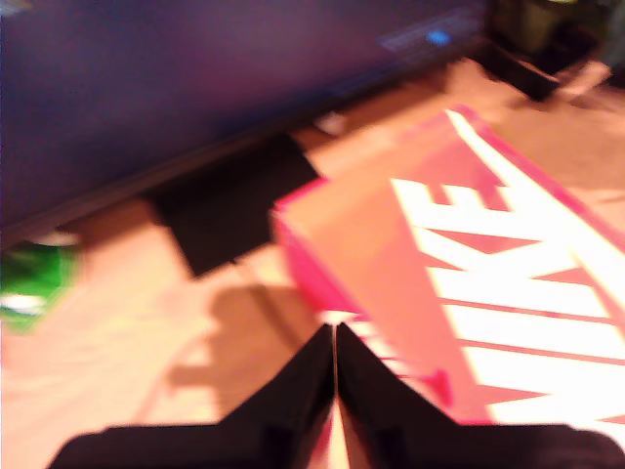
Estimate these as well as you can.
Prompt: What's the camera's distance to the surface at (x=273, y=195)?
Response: 48.5 cm

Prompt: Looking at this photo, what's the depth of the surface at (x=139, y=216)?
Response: 47.3 cm

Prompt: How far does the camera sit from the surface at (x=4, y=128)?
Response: 27.0 cm

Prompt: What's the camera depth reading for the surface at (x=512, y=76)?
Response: 58.8 cm

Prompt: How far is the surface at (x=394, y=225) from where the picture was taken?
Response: 35.1 cm

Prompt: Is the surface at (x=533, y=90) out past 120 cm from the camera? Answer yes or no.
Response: No

